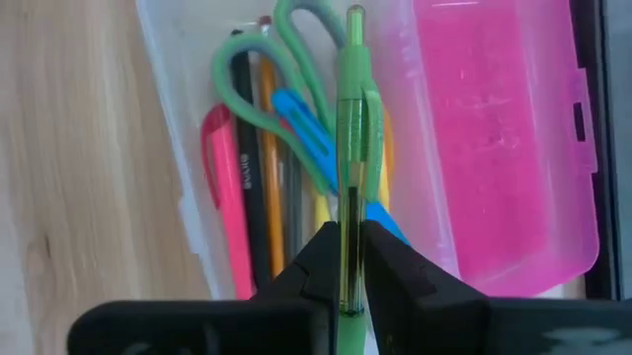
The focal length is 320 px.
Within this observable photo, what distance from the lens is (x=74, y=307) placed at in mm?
147

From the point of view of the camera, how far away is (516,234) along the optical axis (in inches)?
9.73

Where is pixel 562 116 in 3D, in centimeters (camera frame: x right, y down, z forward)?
(18.4, -4.8, 23.8)

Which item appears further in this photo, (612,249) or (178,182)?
(612,249)

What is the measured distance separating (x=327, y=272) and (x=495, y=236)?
218 mm

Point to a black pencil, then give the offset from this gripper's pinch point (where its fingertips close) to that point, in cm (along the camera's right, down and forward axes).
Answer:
(250, 157), offset (-4.4, -3.0, 5.2)

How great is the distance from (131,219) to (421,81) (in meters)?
0.167

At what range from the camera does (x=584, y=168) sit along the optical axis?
0.779 feet

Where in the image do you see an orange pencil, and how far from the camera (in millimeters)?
(271,169), 166 millimeters

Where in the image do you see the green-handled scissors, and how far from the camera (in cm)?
(259, 73), 16.1 cm

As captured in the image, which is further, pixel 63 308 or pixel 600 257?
pixel 600 257

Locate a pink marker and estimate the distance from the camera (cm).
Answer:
(226, 206), 15.6 cm

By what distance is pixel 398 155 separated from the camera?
7.82 inches

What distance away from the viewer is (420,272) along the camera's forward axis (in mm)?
70

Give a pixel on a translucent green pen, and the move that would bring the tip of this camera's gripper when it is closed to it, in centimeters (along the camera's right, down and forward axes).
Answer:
(352, 148), offset (0.0, -2.8, -1.4)

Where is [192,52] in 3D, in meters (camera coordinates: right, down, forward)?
(-0.064, -0.065, 0.163)

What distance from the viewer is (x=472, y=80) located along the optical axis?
0.758ft

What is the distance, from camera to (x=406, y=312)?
6.1 centimetres

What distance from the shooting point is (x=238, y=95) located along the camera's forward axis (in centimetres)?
15.3

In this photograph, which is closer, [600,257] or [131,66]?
[131,66]

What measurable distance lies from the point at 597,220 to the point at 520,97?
0.457 ft

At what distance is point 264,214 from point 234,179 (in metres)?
0.024
